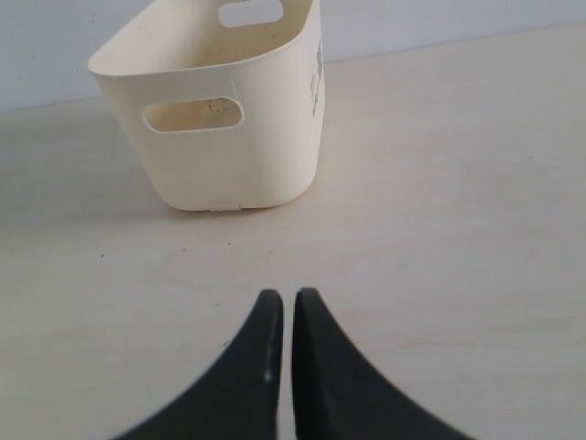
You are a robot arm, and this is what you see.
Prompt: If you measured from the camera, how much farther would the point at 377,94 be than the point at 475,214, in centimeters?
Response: 18.4 centimeters

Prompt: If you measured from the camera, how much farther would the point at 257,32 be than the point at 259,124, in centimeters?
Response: 20.2 centimeters

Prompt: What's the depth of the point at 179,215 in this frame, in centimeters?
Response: 42.2 centimeters

